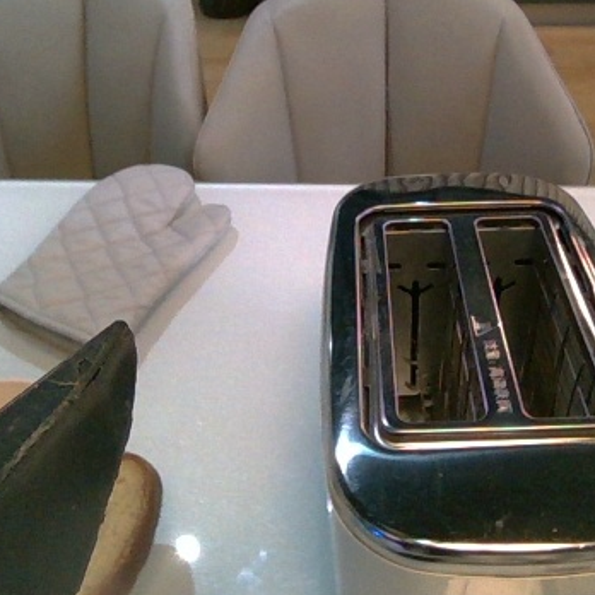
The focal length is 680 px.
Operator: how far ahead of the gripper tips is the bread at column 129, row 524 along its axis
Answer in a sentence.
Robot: Looking down the gripper's axis, the fingertips are behind the bread at column 129, row 524 by 0.157 m.
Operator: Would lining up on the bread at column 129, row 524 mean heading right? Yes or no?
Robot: No.
